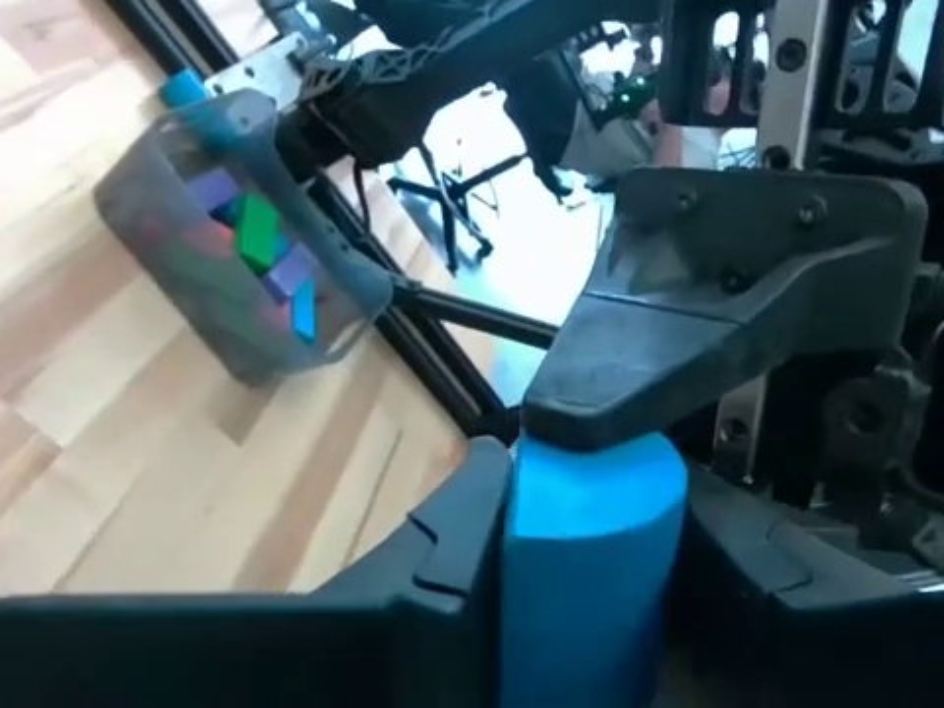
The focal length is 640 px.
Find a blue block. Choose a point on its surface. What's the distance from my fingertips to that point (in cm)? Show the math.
Where the fingertips would meet: pixel (568, 472), depth ≈ 11.0 cm
Blue block: pixel (587, 561), depth ≈ 7.3 cm
Ahead = object depth - fingertip depth = 7.3 - 11.0 = -3.7 cm
Right of the fingertips ≈ -0.1 cm
Down from the fingertips ≈ 0.4 cm
Total distance = √(ahead² + right² + down²) = √((-3.7)² + (-0.1)² + 0.4²) = 3.7 cm
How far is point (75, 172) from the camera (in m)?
0.426
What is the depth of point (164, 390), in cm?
43.0
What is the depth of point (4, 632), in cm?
3.6
